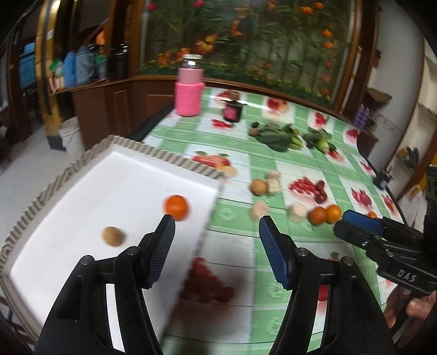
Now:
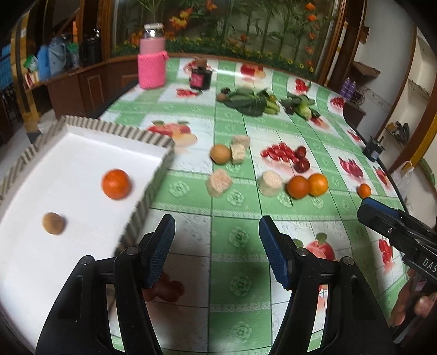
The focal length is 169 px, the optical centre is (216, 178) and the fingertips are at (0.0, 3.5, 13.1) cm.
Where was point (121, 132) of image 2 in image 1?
[175, 161]
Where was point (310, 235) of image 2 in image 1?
[326, 253]
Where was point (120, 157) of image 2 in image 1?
[173, 182]
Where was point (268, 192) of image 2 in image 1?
[295, 219]
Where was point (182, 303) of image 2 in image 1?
[233, 303]
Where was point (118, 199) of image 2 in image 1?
[179, 220]
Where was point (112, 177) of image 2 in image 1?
[177, 202]
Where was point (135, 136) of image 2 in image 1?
[188, 166]
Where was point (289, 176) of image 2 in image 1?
[311, 206]
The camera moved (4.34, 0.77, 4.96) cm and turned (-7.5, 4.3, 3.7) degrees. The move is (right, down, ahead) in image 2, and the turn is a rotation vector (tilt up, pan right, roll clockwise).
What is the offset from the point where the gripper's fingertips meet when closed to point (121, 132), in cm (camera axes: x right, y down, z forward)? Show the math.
Same point in image 1: (175, 161)
Lens distortion: too large to triangulate
Depth by eye ≈ 20.1 cm
Right of the camera ≈ -13.2 cm
Down from the camera ≈ -6.4 cm
Offset = (right, down, depth) − fingertips = (-13.2, -6.4, 20.1) − (0.0, 3.5, 13.1) = (-13.2, -9.9, 7.0) cm
Between the fingers? no
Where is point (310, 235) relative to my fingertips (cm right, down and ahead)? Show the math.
Same point in image 1: (326, 253)
Lens distortion: too large to triangulate
Depth by eye ≈ 17.4 cm
Right of the camera ≈ 11.4 cm
Down from the camera ≈ 7.0 cm
Offset = (right, down, depth) − fingertips = (11.4, 7.0, 17.4) − (0.0, 3.5, 13.1) = (11.4, 3.5, 4.3) cm
Between the fingers? no
